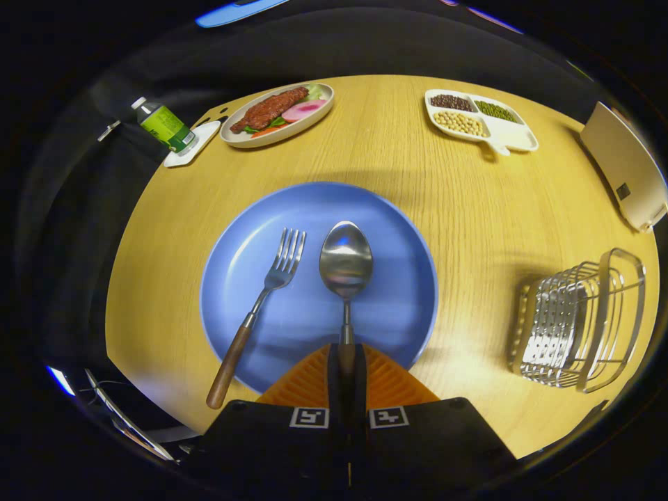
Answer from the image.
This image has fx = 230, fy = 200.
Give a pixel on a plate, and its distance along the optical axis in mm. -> 399,229, 179 mm
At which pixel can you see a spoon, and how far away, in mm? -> 346,261, 172 mm
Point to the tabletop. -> 490,209
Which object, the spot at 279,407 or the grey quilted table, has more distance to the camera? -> I can't see the grey quilted table here.
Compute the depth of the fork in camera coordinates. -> 197 mm.
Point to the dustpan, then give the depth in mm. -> I don't see any dustpan in this image.
